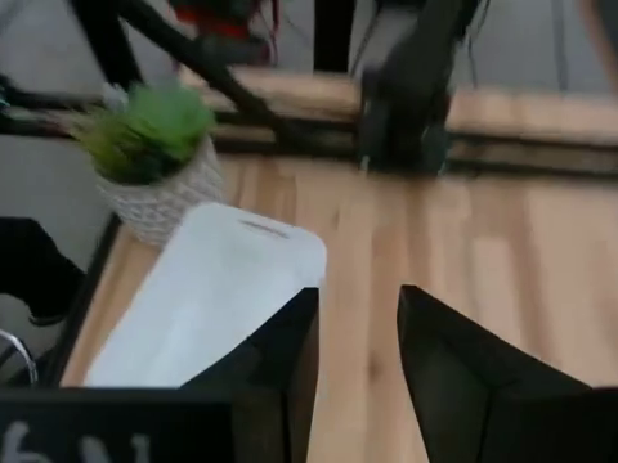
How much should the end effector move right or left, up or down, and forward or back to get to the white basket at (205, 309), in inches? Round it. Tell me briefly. Go 4 inches to the left, 6 inches down and 9 inches forward.
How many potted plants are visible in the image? One.
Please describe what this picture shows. The picture shows a slightly blurred view from above two black gripper fingers of a light wooden surface with a white board and a green plant in a pale pot, with dark bars and other equipment in the background.
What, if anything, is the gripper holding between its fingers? Nothing.
